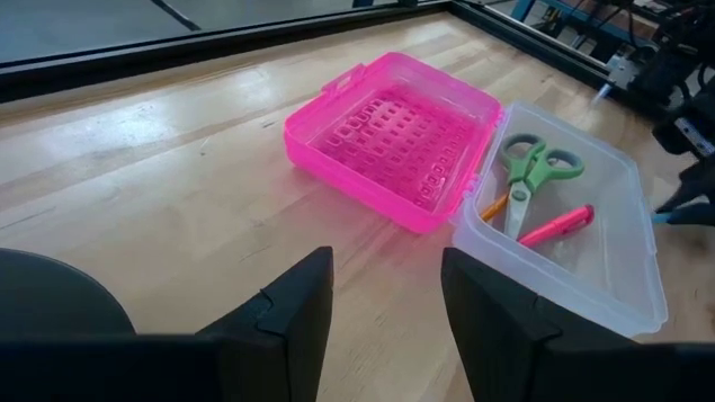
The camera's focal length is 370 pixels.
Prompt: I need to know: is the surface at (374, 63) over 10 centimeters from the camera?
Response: yes

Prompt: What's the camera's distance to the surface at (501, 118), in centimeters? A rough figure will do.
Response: Depth: 36 centimeters.

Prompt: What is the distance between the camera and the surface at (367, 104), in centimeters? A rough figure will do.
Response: It's about 35 centimeters away.

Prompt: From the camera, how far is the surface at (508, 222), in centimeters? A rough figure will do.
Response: Around 28 centimeters.

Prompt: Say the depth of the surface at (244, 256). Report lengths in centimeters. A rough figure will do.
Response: About 21 centimeters from the camera.

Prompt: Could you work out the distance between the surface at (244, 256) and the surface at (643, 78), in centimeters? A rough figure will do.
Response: I'd say 63 centimeters.

